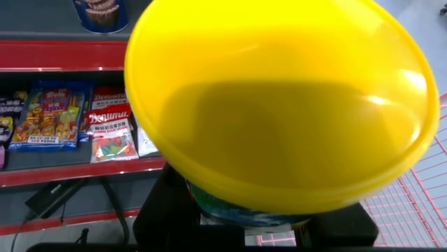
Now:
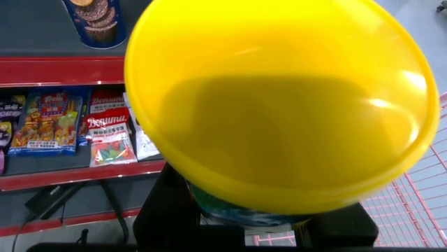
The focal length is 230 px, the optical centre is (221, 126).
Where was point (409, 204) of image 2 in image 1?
[418, 203]
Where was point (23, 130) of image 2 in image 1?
[24, 125]
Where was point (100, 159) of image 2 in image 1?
[101, 155]
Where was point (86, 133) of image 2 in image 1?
[88, 129]
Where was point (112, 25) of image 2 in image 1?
[113, 8]
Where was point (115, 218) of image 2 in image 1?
[116, 218]
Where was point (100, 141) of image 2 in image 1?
[102, 137]
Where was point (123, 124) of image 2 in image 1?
[125, 120]
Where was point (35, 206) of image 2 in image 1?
[35, 204]
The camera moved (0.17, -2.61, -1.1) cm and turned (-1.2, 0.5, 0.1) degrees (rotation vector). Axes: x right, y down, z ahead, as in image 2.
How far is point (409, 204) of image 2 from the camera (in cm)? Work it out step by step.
In image 1: (418, 203)
Lens distortion: small
Corrected for the turn = (418, 203) rotated by (1.2, -0.5, -0.1) degrees = (413, 197)
Shift in y = 197 - 204 = -7 px, too small to triangulate
Depth ~ 71.5 cm
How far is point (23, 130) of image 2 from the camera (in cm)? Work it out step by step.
In image 1: (24, 125)
Lens distortion: small
Corrected for the turn = (24, 125) rotated by (1.2, -0.5, -0.1) degrees = (20, 121)
Shift in y = 121 - 130 = -9 px, too small to triangulate
Depth ~ 64.2 cm
